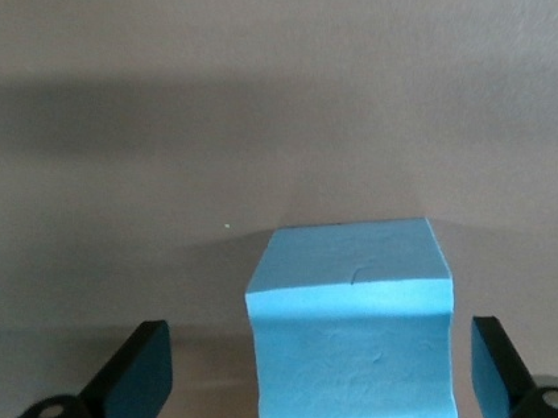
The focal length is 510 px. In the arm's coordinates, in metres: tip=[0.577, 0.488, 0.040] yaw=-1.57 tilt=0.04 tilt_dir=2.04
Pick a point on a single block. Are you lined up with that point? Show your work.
Single block: at (348, 285)
Going straight down, the gripper lands at: (321, 327)
Offset right in the image ≈ 0.010 m
Offset up in the image ≈ 0.024 m
Image right, in the arm's axes = (cos(yaw), sin(yaw)) = (cos(-1.57), sin(-1.57)) = (0.001, -1.000)
Image up, in the arm's axes = (-sin(yaw), cos(yaw)) = (1.000, 0.001)
Move = offset right · image right + offset up · image up = 0.010 · (0.001, -1.000) + 0.024 · (1.000, 0.001) = (0.024, -0.010) m
Target = tip + move = (0.577, 0.488) + (0.024, -0.010) = (0.601, 0.478) m
Distance to move = √(0.024² + (-0.010)²) = 0.026 m
Lined up (within 0.02 m)? 0.026 ≥ 0.02, so no
